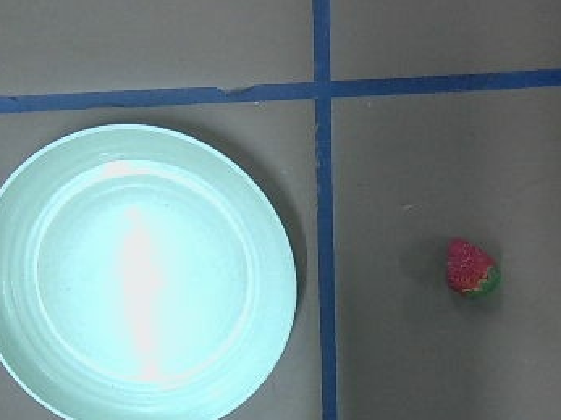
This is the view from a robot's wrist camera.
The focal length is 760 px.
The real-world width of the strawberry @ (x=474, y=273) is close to 3.3 cm.
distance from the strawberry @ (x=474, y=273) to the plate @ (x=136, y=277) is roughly 20.8 cm
